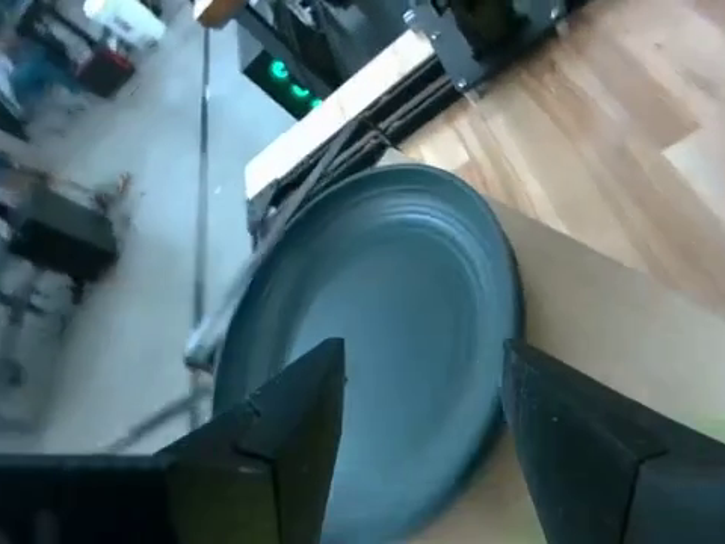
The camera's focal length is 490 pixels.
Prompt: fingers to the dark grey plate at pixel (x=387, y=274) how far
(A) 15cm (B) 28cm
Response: A

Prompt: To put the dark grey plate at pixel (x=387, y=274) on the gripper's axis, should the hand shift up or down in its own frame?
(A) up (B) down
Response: B

